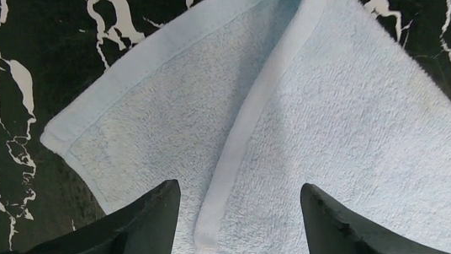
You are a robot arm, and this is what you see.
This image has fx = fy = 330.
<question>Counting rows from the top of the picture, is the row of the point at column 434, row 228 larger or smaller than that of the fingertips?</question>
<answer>larger</answer>
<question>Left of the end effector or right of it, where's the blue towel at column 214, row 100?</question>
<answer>left</answer>
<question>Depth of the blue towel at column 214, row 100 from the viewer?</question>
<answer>around 17.3 centimeters</answer>
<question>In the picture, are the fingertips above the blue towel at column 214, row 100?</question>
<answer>no</answer>
